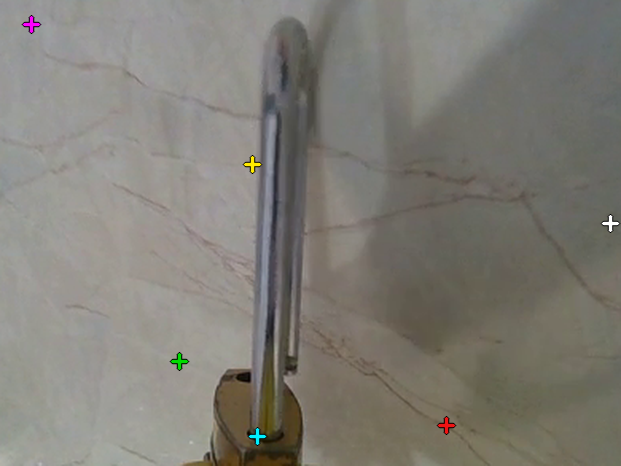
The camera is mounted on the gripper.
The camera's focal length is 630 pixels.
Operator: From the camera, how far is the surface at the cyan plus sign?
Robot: About 0.081 m.
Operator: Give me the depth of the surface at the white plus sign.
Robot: About 0.076 m.
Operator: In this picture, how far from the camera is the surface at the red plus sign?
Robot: About 0.095 m.
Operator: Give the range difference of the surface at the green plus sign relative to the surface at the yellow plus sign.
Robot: About 0.025 m.
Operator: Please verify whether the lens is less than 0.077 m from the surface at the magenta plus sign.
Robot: No.
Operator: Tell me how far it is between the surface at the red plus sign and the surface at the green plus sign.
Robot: About 0.061 m.
